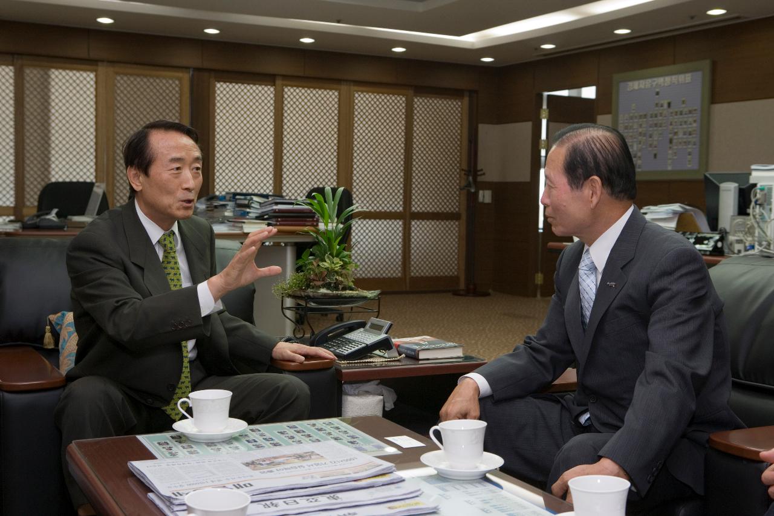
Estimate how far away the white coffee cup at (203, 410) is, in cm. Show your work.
Edge pixels: (176, 406), (230, 406)
True size ≈ 11.6 cm
Size in pixels = 230 - 176 = 54 px
Focal length ≈ 800 px
Depth = focal length * true size / size in pixels = 800 * 11.6 / 54 = 171.9 cm
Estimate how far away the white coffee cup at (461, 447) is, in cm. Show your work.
Edge pixels: (429, 434), (485, 434)
True size ≈ 11.0 cm
Size in pixels = 485 - 429 = 56 px
Depth = focal length * true size / size in pixels = 800 * 11.0 / 56 = 157.1 cm
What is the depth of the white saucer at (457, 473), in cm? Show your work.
Edge pixels: (420, 459), (504, 462)
True size ≈ 16.3 cm
Size in pixels = sqrt((504 - 420)^2 + (462 - 459)^2) = 84 px
Depth = focal length * true size / size in pixels = 800 * 16.3 / 84 = 155.2 cm
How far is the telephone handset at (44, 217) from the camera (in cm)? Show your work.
Edge pixels: (22, 222), (66, 222)
True size ≈ 30.0 cm
Size in pixels = 66 - 22 = 44 px
Depth = focal length * true size / size in pixels = 800 * 30.0 / 44 = 545.5 cm
